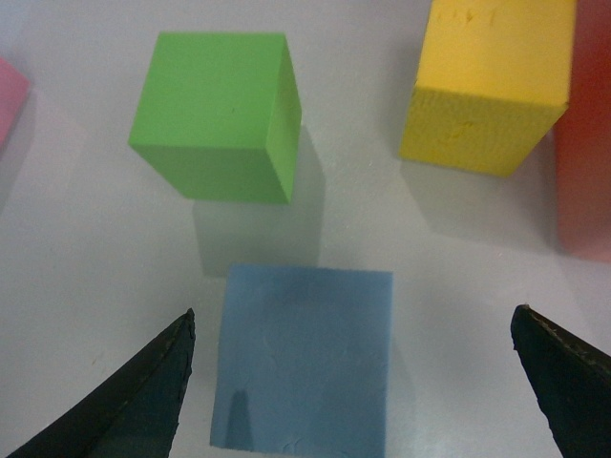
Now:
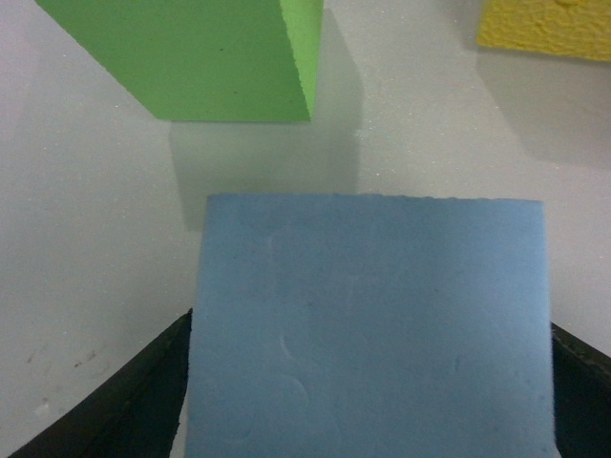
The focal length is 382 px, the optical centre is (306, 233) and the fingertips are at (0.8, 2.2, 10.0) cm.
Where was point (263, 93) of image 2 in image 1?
[258, 190]
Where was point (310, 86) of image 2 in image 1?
[289, 186]
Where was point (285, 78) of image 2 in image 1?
[272, 185]
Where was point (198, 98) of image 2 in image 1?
[215, 190]
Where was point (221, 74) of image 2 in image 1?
[231, 181]
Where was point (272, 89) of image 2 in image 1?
[264, 189]
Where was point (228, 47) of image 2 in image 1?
[238, 170]
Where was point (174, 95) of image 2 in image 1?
[200, 188]
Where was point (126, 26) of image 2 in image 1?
[180, 160]
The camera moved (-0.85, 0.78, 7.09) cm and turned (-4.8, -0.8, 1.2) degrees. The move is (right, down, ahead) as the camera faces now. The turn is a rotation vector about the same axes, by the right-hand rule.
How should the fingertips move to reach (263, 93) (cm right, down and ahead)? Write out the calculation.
In image 1: (258, 190)
Lens distortion: small
With the camera's turn undone = (258, 190) rotated by (4.8, 0.8, -1.2) degrees = (262, 158)
Parallax in y = 158 − 93 = 65 px
Pixels from centre = 158 − 233 = -75 px
Depth = (focal length × move down − pixels from centre × move ahead) / parallax = (382 × 0.78 − (-75) × 7.09) / 65 = (297.96 − (-531.75)) / 65 = 829.71 / 65 = 12.8 cm
Right of the camera = (x − centre x) × depth / focal length = (263 − 306) × 12.8 / 382 = -1.4 cm
Down from the camera = (y − centre y) × depth / focal length = (93 − 233) × 12.8 / 382 = -4.7 cm
From the fingertips = (right, down, depth) − fingertips = (-1.4, -4.7, 12.8) − (0.8, 2.2, 10.0) = (-2.2, -6.9, 2.8) cm
Would the fingertips close on that exact spot? no
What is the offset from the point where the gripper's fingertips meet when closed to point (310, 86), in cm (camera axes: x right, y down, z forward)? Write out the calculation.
In image 1: (289, 186)
Lens distortion: small
With the camera's turn undone = (289, 186) rotated by (4.8, 0.8, -1.2) degrees = (293, 153)
Parallax in y = 153 − 86 = 67 px
Pixels from centre = 153 − 233 = -80 px
Depth = (focal length × move down − pixels from centre × move ahead) / parallax = (382 × 0.78 − (-80) × 7.09) / 67 = (297.96 − (-567.2)) / 67 = 865.16 / 67 = 12.9 cm
Right of the camera = (x − centre x) × depth / focal length = (310 − 306) × 12.9 / 382 = 0.1 cm
Down from the camera = (y − centre y) × depth / focal length = (86 − 233) × 12.9 / 382 = -5.0 cm
From the fingertips = (right, down, depth) − fingertips = (0.1, -5.0, 12.9) − (0.8, 2.2, 10.0) = (-0.7, -7.2, 2.9) cm
Would the fingertips close on that exact spot? no
